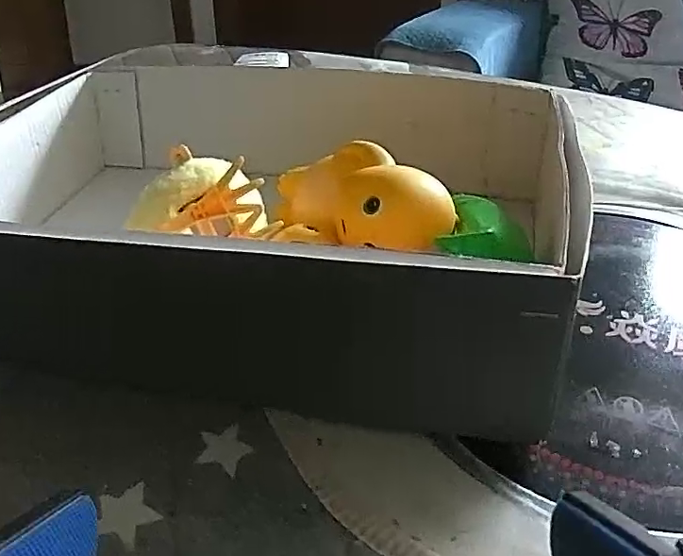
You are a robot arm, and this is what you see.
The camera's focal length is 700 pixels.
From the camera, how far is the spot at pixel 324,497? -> ~217 millimetres
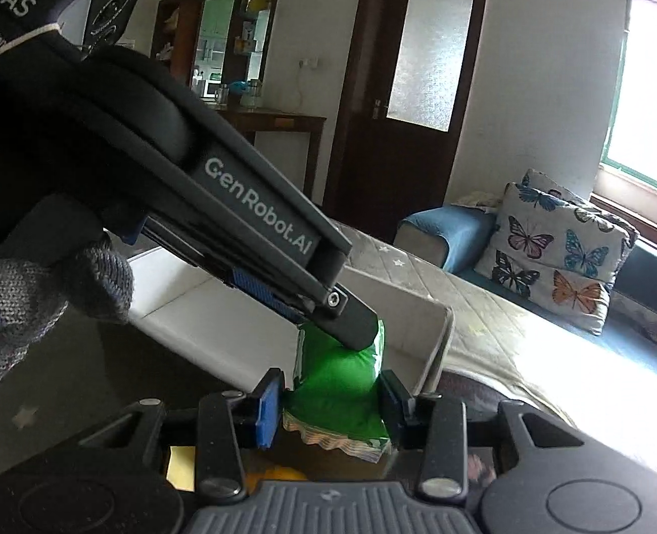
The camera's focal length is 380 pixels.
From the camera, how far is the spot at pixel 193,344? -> ~331 millimetres
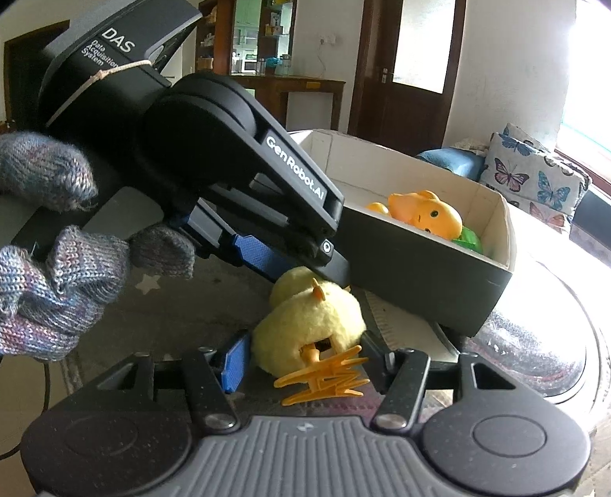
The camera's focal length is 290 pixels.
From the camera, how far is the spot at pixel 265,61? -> ~2318 millimetres
